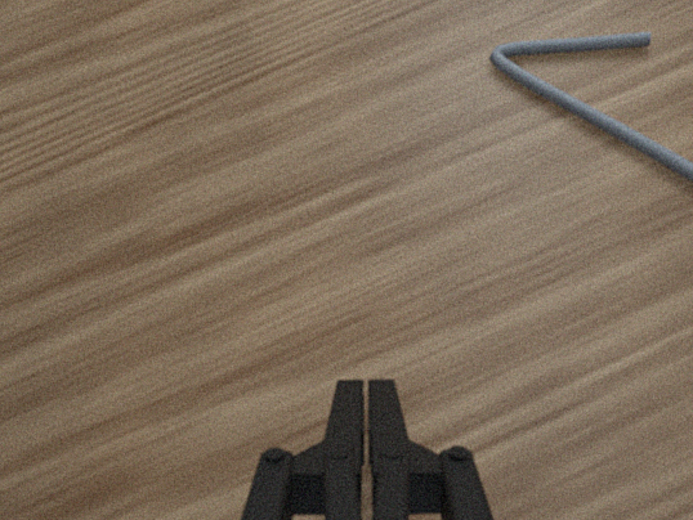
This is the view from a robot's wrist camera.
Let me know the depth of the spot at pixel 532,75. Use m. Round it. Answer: about 0.22 m
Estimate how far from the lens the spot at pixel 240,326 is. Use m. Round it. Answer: about 0.20 m
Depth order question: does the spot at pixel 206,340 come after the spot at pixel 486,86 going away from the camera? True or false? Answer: false
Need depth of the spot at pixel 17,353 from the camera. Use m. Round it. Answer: about 0.21 m
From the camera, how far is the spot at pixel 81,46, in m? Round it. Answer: about 0.29 m
